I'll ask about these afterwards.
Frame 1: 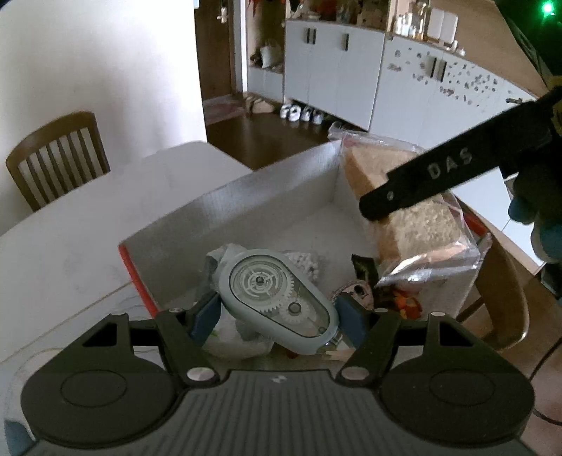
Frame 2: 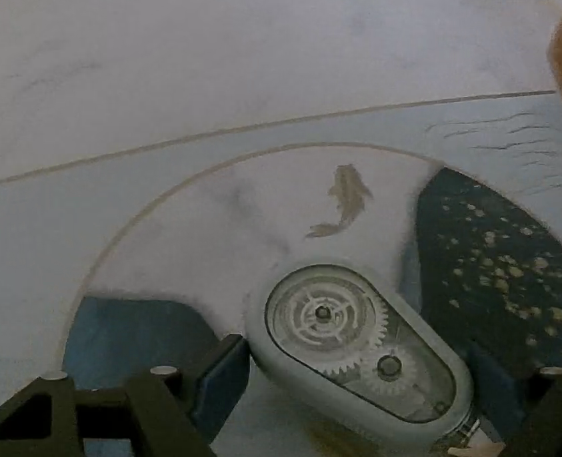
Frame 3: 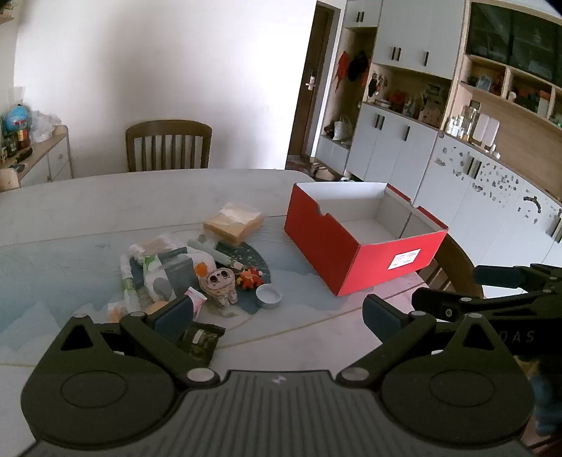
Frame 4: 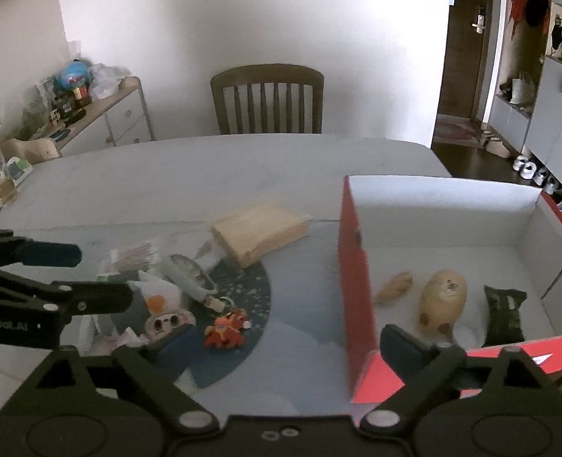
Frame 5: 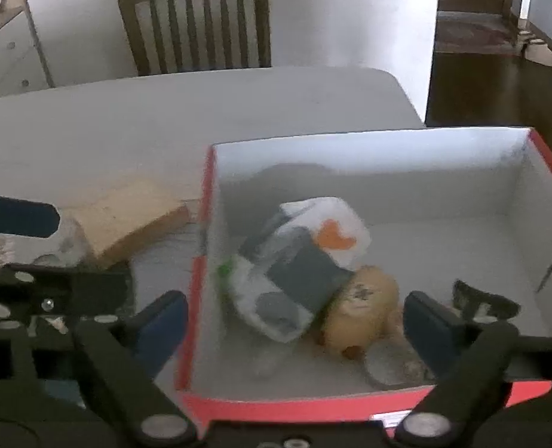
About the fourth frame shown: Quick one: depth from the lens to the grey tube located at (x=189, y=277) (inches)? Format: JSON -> {"answer_in": 12.7}
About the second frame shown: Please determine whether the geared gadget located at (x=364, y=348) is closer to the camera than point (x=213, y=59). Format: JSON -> {"answer": true}
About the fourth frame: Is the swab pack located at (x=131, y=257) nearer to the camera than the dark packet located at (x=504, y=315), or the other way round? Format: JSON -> {"answer": "dark packet"}
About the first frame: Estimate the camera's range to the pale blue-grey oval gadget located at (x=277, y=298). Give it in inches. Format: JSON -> {"answer_in": 5.3}
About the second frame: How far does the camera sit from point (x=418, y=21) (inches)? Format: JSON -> {"answer_in": 14.1}
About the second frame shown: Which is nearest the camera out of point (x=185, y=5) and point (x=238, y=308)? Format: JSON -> {"answer": "point (x=238, y=308)"}
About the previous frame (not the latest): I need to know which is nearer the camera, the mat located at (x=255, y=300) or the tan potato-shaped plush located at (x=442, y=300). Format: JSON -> {"answer": "tan potato-shaped plush"}
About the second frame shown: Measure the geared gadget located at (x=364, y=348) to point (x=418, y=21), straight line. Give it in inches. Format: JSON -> {"answer_in": 12.2}
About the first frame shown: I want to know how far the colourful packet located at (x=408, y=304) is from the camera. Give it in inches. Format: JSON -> {"answer_in": 9.7}
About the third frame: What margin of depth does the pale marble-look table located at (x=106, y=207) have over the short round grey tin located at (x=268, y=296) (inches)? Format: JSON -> {"answer_in": 4.7}
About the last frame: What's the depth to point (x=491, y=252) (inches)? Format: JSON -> {"answer_in": 14.0}
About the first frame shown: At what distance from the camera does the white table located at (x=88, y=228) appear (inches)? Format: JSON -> {"answer_in": 13.4}
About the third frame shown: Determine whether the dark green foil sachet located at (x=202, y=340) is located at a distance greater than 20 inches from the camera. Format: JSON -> {"answer": false}
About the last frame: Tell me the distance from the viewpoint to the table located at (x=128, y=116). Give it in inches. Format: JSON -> {"answer_in": 22.0}
